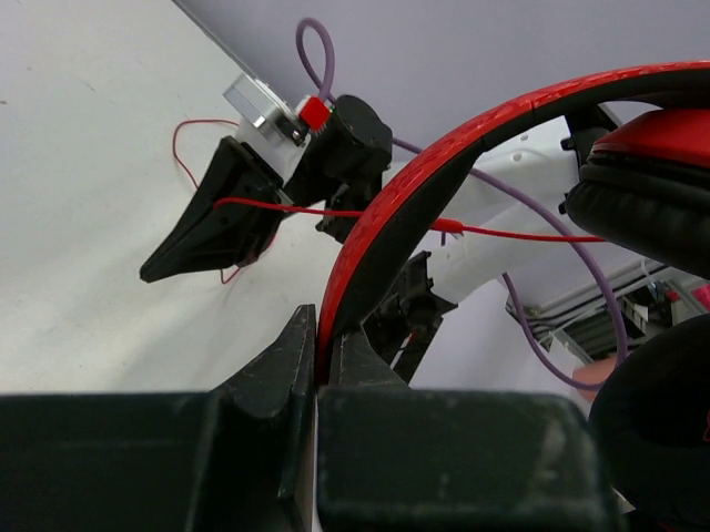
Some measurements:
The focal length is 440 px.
The range from the camera to the headband at (466, 144) is 0.11 m.
The z-distance from the camera to pixel (355, 70) is 0.78 m.
Measured in 3D, the distance from the headband at (466, 144) to pixel (626, 398) is 0.11 m.
The range from the camera to pixel (448, 198) is 0.12 m.
Along the camera's viewing axis, pixel (34, 92) is 0.56 m out.
